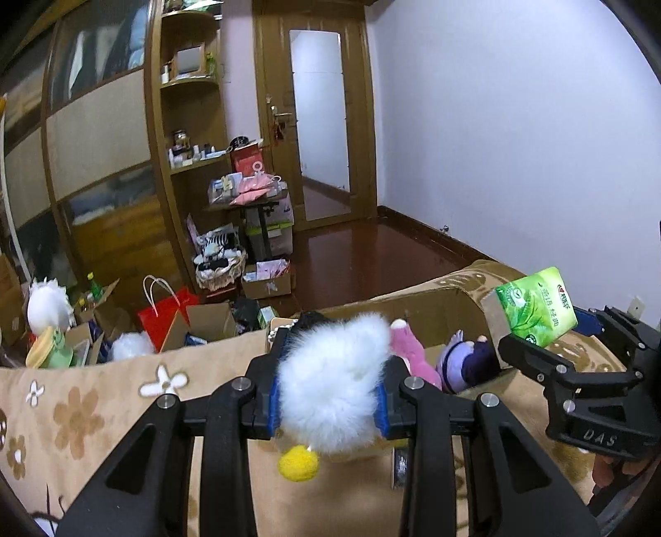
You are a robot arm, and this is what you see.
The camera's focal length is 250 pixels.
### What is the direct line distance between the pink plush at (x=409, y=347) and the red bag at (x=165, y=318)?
Best guess: 0.768 metres.

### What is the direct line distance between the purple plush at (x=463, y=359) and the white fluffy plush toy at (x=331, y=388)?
Best guess: 0.227 metres.

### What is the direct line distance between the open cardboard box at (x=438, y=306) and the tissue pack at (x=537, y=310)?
Best guess: 0.186 metres.

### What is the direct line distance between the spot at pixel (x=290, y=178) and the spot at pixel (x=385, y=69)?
Best guess: 1.186 metres.

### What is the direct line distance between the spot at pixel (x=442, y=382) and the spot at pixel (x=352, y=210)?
Best guess: 1.976 metres.

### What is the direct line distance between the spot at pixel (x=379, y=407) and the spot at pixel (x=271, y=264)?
Best guess: 1.243 metres.

